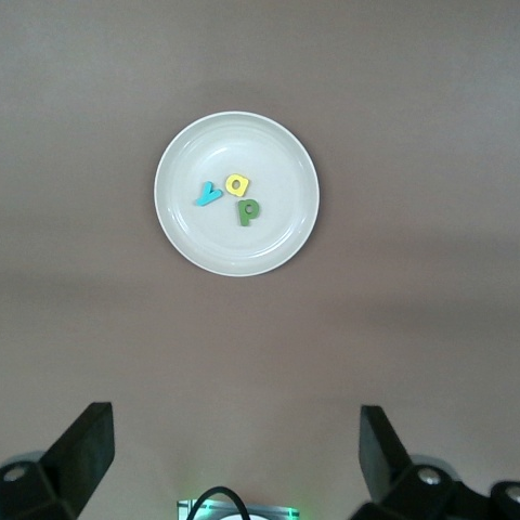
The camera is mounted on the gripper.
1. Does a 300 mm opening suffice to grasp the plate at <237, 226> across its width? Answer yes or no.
yes
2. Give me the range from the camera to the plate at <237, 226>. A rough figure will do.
around 0.53 m
